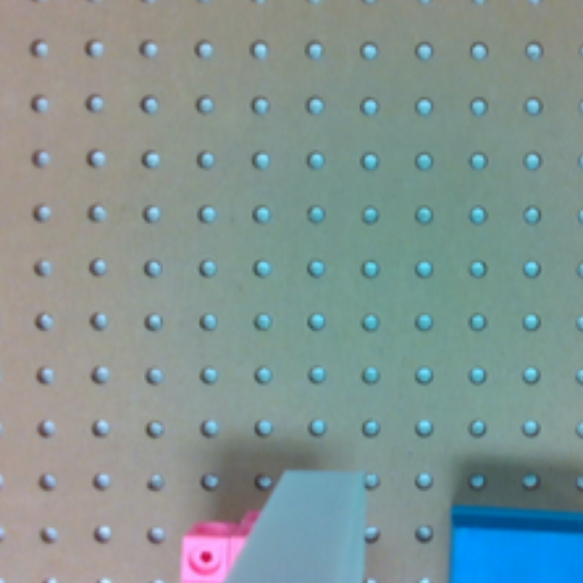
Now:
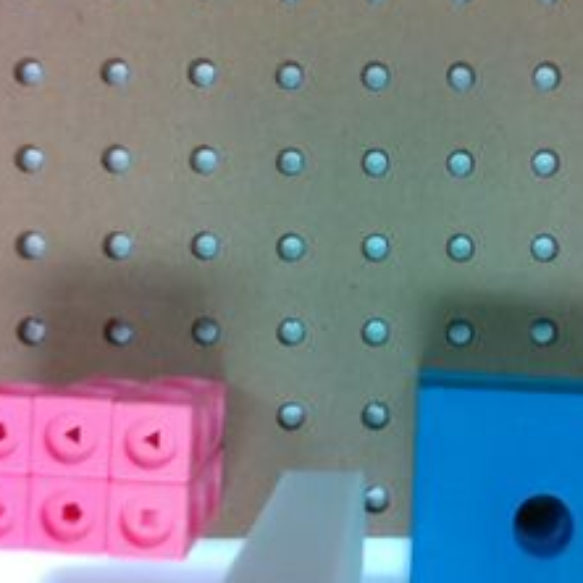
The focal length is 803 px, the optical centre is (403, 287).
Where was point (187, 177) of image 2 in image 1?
[306, 384]
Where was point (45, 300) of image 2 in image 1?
[218, 462]
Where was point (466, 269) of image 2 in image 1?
[481, 441]
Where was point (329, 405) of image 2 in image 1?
[395, 527]
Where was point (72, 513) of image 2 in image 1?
out of view
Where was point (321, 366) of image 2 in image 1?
[390, 502]
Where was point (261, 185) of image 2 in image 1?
[352, 389]
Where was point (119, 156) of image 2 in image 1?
[264, 371]
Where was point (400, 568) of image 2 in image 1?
out of view
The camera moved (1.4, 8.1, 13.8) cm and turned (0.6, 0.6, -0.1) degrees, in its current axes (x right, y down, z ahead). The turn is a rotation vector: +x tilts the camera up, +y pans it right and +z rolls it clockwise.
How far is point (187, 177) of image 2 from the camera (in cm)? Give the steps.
Match in image 1: (306, 384)
Lens distortion: small
Corrected for the turn = (306, 384) rotated by (-0.6, -0.6, 0.1) degrees = (297, 392)
Parallax in y = 392 − 177 = 215 px
Pixels from centre = 392 − 287 = 105 px
Depth = (focal length × move down − pixels from centre × move ahead) / parallax = (803 × 8.1 − 105 × 13.8) / 215 = (6504.3 − 1449) / 215 = 5055.3 / 215 = 23.5 cm
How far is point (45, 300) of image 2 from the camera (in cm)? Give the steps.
Match in image 1: (218, 462)
Lens distortion: small
Corrected for the turn = (218, 462) rotated by (-0.6, -0.6, 0.1) degrees = (208, 471)
Parallax in y = 471 − 300 = 171 px
Pixels from centre = 471 − 287 = 184 px
Depth = (focal length × move down − pixels from centre × move ahead) / parallax = (803 × 8.1 − 184 × 13.8) / 171 = (6504.3 − 2539.2) / 171 = 3965.1 / 171 = 23.2 cm
